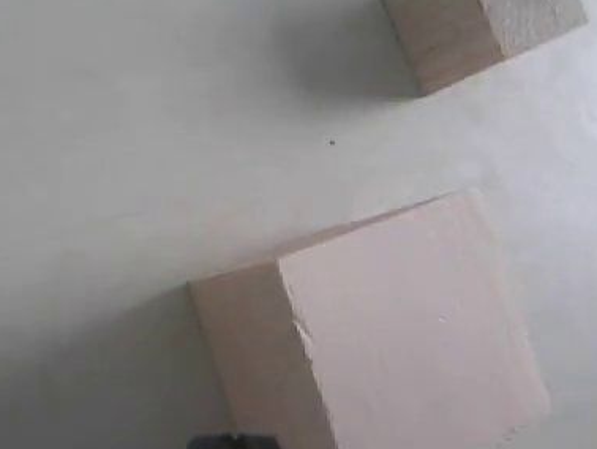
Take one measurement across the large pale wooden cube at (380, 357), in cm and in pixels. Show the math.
Physical size: about 10.6 cm
Edge pixels: (231, 409), (517, 311)
Size in the image = sqrt((517 - 231)^2 + (409 - 311)^2) = 302 px
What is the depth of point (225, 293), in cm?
26.2
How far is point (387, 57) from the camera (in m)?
0.338
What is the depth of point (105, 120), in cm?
28.7
